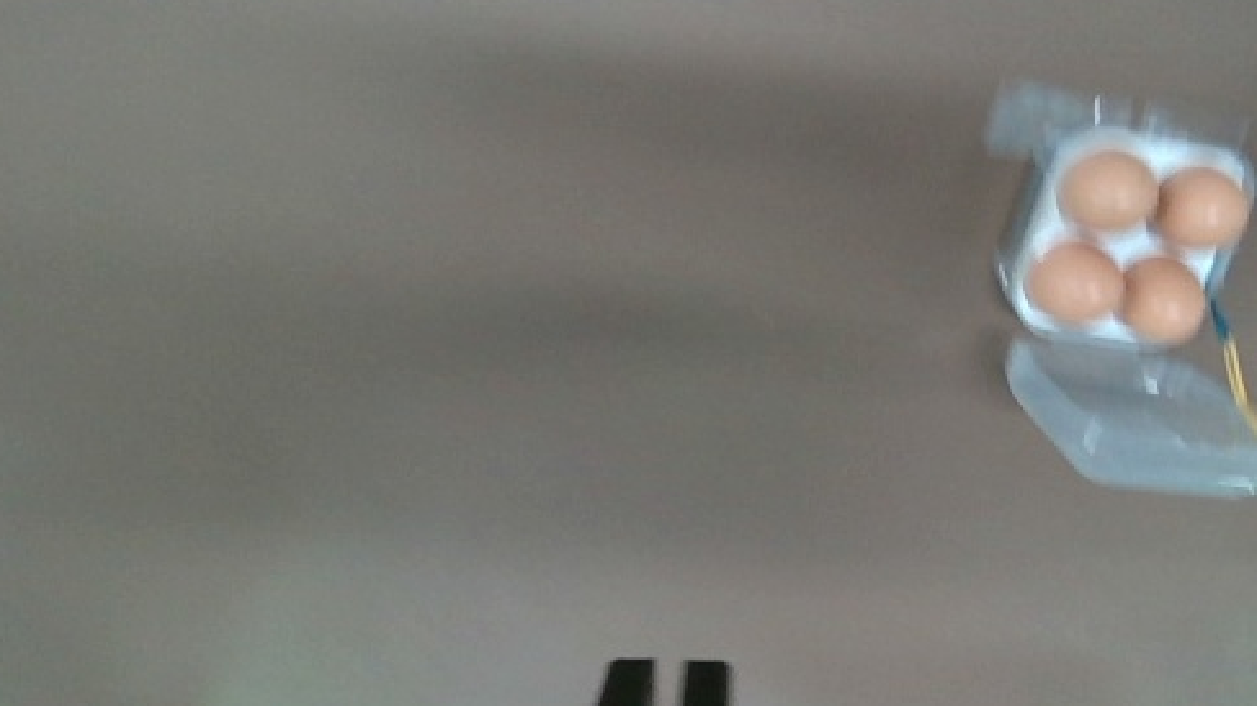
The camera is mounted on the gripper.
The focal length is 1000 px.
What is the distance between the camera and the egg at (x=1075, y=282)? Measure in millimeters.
The camera is 457 millimeters from the egg at (x=1075, y=282).
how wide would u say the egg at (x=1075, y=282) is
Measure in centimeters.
4.1 centimeters, roughly.
